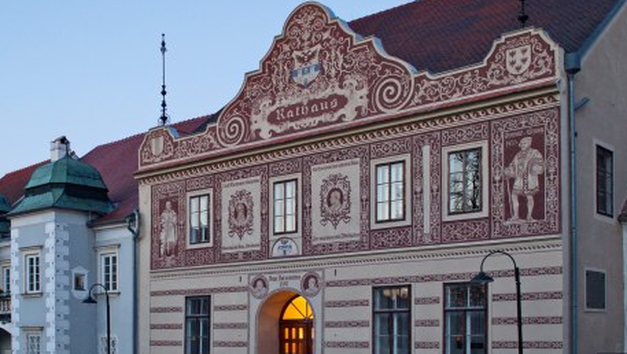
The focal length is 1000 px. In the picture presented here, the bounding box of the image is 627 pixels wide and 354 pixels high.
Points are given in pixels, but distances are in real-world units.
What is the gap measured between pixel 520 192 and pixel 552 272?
6.46 feet

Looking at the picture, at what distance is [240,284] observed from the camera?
96.2ft

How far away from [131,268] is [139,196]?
2.53 meters

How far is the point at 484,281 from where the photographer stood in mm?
21534

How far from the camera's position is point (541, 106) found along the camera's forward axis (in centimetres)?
2303

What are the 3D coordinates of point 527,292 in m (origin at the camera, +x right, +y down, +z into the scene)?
(4.78, 2.61, 22.80)

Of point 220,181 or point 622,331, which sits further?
point 220,181

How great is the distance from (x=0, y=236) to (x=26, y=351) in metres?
7.42

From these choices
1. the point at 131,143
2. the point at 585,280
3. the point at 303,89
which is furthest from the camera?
the point at 131,143

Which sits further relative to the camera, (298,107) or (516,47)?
(298,107)

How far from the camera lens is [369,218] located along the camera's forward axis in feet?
86.0

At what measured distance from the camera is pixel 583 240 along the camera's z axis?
75.4 ft

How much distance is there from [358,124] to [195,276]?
785 cm

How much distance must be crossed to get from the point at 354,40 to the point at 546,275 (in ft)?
27.6

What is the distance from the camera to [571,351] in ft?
73.1

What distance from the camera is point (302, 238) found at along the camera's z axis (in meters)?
27.8

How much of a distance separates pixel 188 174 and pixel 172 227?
1.78m

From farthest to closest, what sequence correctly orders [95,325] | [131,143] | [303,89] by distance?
[131,143] → [95,325] → [303,89]

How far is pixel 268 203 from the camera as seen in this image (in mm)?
28899

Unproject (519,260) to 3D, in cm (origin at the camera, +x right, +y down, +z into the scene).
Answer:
(464, 189, 2305)

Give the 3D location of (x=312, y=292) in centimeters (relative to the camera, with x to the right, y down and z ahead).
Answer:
(-4, 317, 2740)

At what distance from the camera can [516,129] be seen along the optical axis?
23.4 metres
